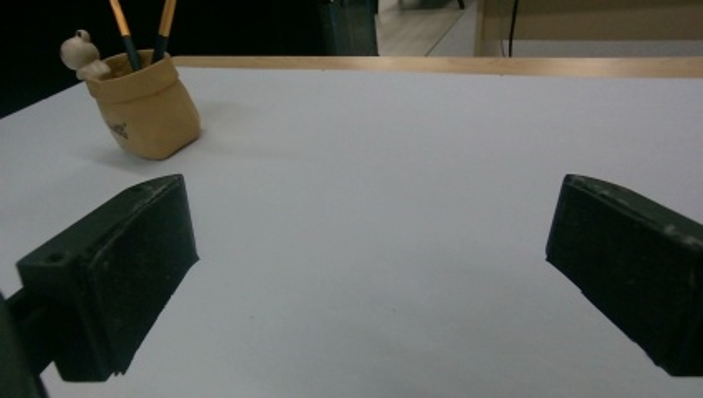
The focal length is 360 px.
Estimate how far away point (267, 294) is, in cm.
18.8
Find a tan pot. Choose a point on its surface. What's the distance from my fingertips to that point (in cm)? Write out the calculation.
Where the fingertips would meet: pixel (379, 219), depth ≈ 11.2 cm
Tan pot: pixel (145, 103), depth ≈ 29.2 cm
Ahead = object depth − fingertip depth = 29.2 − 11.2 = 18.0 cm
Right of the fingertips ≈ -17.6 cm
Down from the fingertips ≈ -8.4 cm
Distance = √(ahead² + right² + down²) = √(18.0² + (-17.6)² + (-8.4)²) = 26.5 cm
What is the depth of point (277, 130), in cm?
32.8
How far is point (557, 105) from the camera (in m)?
0.278
